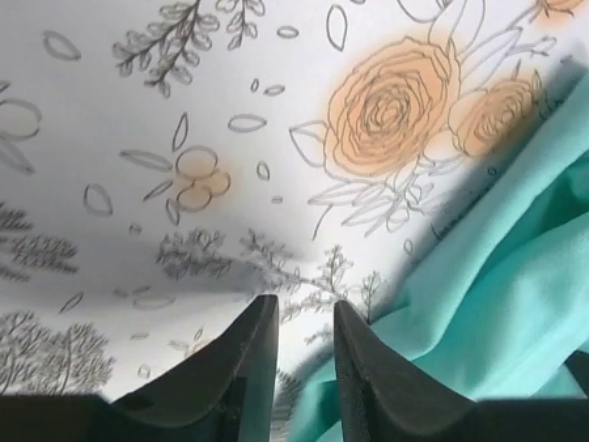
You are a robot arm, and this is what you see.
The actual distance between the teal shirt at (579,267) and the surface at (136,199) is close to 14.5 cm.
The actual distance between the surface at (149,9) and the surface at (211,107) is close to 2.3 cm.
The actual distance between the surface at (407,404) and the surface at (325,136) is close to 7.3 cm.
The actual distance between the surface at (165,153) and the surface at (538,230) is close to 13.5 cm.
The surface at (149,9) has a depth from the camera of 9.1 cm.
From where the picture was taken, the teal shirt at (579,267) is about 17.1 cm away.
